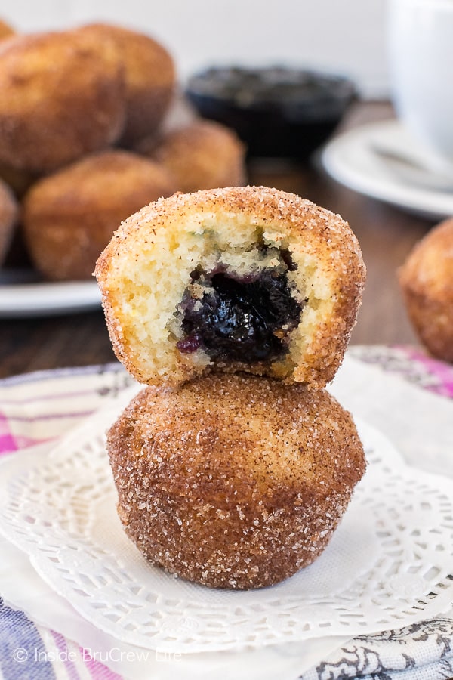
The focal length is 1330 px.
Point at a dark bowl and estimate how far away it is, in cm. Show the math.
Pixel: (273, 106)
Opposite edges: (186, 94), (343, 115)
Span in the image = √((343 − 186)² + (115 − 94)²) = 158 px
True span ≈ 7.5 cm
Distance from the camera = focal length × true span / span in the image = 1330 × 7.5 / 158 = 63.1 cm
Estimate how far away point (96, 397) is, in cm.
37.1
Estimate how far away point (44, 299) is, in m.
0.44
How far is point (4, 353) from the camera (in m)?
0.42
